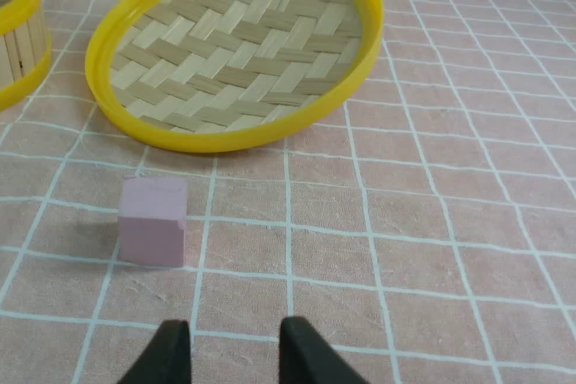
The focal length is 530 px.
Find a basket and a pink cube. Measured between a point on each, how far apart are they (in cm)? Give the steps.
Basket: pixel (217, 74), depth ≈ 42.3 cm
Pink cube: pixel (152, 217), depth ≈ 26.8 cm
Offset in the image plane ≈ 12.0 cm
Depth offset = 42.3 - 26.8 = 15.5 cm
Total distance = sqrt(offset in the image plane^2 + depth offset^2) = sqrt(12.0^2 + 15.5^2) = 19.6 cm
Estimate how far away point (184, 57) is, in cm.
44.2
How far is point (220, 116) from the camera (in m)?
0.383
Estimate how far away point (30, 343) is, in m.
0.252
